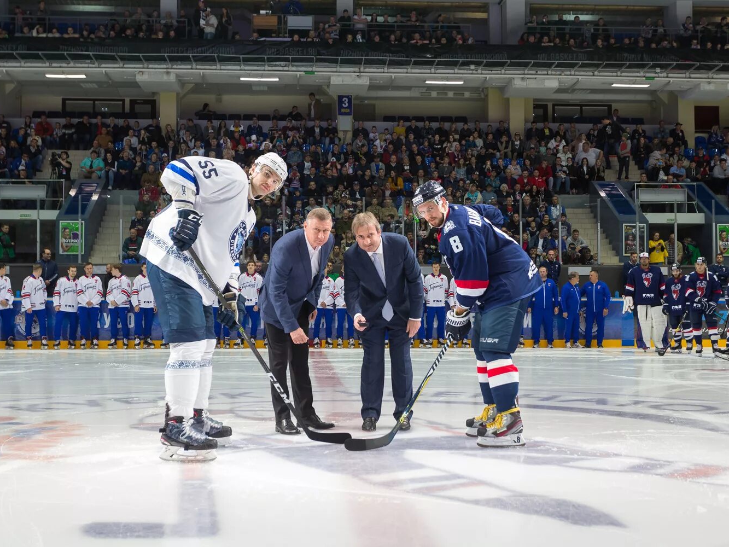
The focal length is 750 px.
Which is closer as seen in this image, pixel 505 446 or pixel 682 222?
pixel 505 446

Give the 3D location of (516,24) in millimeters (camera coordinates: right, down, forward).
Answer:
(4679, -7652, 23314)

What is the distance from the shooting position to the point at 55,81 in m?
23.1

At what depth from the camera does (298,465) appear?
3499mm

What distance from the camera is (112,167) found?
19.3m

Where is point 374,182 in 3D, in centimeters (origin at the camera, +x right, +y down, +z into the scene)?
(25, -219, 1824)

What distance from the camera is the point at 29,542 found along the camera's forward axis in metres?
2.34

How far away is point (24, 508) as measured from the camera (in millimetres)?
2720

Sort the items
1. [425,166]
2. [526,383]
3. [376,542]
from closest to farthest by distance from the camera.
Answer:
1. [376,542]
2. [526,383]
3. [425,166]

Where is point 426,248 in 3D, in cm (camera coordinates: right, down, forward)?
(124, -51, 1518)

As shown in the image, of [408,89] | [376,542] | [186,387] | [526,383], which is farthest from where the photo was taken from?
[408,89]

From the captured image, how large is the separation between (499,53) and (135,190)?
10461 millimetres

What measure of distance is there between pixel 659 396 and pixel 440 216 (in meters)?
3.12

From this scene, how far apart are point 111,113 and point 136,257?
10.9m

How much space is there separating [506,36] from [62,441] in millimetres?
21867

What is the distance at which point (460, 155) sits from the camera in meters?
20.4

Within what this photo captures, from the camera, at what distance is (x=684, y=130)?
2387 cm

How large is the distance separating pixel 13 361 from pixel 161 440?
298 inches

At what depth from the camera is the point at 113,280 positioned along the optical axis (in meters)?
14.1

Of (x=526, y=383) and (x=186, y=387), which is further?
(x=526, y=383)

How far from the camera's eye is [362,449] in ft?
12.5

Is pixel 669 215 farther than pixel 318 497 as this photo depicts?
Yes

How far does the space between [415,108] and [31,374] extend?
18922mm
